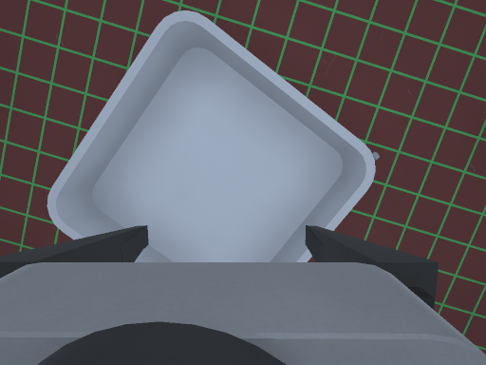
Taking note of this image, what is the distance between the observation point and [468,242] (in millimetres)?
215

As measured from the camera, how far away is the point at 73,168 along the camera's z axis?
16.9cm

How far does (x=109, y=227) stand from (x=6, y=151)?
0.366 ft

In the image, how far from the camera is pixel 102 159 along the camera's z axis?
0.638 ft

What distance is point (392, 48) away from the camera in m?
0.196

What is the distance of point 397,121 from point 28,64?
302 millimetres

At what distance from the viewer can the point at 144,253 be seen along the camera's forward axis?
20.4 centimetres

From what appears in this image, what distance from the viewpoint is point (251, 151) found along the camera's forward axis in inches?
8.09

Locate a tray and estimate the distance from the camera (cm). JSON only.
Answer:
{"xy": [210, 156], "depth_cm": 20.7}

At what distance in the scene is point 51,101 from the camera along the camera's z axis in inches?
8.11

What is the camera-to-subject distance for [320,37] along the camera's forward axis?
7.71 inches

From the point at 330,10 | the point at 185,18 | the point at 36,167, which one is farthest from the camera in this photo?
the point at 36,167

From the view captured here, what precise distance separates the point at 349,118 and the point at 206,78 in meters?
0.120

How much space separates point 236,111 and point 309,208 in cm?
10.0

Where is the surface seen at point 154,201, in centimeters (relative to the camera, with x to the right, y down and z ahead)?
(-7.5, 1.6, 21.2)

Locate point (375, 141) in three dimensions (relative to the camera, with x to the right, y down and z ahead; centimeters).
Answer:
(10.9, -3.4, 20.6)

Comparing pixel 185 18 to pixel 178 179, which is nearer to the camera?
pixel 185 18

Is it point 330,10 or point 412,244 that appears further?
point 412,244
